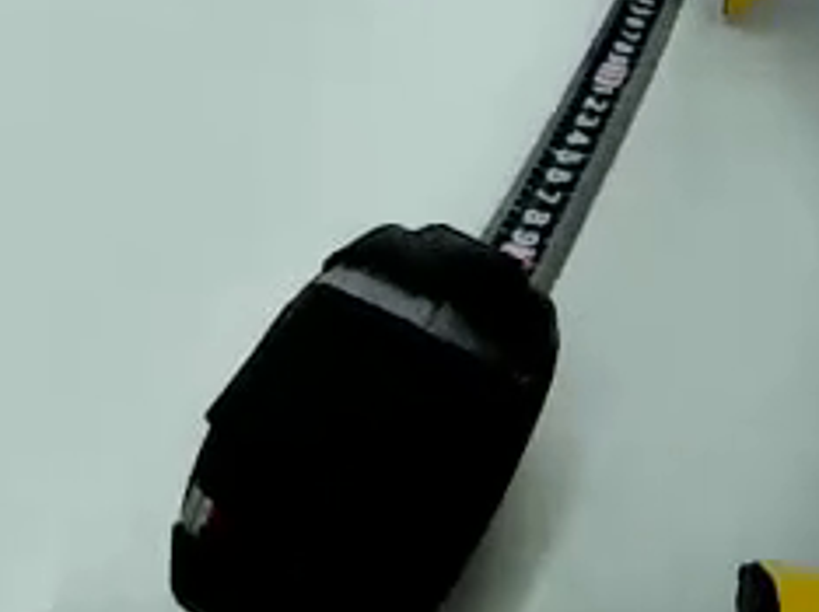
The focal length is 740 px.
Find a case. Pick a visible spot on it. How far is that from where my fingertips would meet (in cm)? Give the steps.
Where the fingertips would meet: at (371, 563), depth ≈ 11.6 cm
Case: at (362, 449), depth ≈ 10.5 cm
Ahead = object depth - fingertip depth = 10.5 - 11.6 = -1.1 cm
Right of the fingertips ≈ -0.2 cm
Down from the fingertips ≈ -2.4 cm
Total distance = sqrt(ahead^2 + right^2 + down^2) = sqrt((-1.1)^2 + (-0.2)^2 + (-2.4)^2) = 2.6 cm
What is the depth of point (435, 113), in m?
0.258
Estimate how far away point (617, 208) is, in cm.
23.6
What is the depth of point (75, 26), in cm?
28.1
